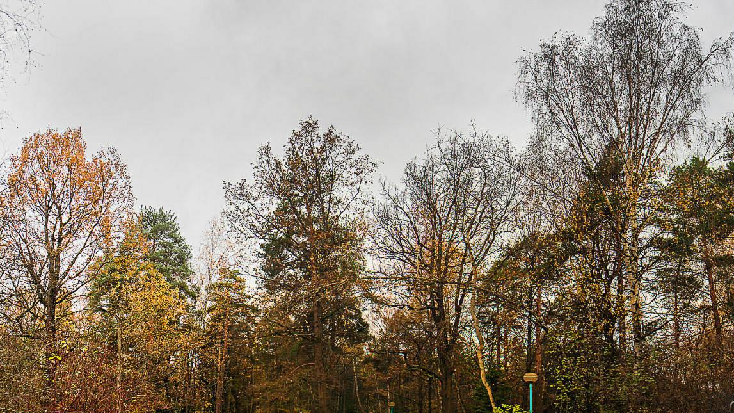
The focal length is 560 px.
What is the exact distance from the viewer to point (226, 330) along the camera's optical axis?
98.2 feet

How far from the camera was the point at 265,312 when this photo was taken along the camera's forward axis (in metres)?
24.5

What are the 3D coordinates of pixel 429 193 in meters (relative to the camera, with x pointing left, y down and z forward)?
(-2.81, -0.59, 25.03)

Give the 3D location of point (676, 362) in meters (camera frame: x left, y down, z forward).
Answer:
(-7.22, 3.63, 12.73)

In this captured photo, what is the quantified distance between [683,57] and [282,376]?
2180 centimetres

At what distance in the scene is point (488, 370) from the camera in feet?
87.6

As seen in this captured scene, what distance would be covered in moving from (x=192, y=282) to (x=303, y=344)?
15179 mm

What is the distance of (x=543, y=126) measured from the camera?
16.0 metres

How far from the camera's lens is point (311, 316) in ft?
85.5

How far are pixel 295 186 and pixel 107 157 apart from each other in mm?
7739

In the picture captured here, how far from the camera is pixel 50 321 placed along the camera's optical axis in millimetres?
14879

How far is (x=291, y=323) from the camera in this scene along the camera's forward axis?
26183 mm

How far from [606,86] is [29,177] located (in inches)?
726

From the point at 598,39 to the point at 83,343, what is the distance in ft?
48.8

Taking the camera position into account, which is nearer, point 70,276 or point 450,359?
point 70,276

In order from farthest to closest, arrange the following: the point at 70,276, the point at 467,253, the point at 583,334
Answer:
the point at 467,253 → the point at 70,276 → the point at 583,334

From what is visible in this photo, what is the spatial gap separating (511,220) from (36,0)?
2011cm

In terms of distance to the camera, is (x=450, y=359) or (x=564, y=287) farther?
(x=450, y=359)

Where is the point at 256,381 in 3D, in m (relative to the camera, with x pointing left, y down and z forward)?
(8.10, 12.96, 41.83)

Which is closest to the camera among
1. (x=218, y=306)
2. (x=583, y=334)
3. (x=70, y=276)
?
(x=583, y=334)

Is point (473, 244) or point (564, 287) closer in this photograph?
point (564, 287)

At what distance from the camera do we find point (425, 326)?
27635 mm

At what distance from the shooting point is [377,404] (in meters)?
49.1
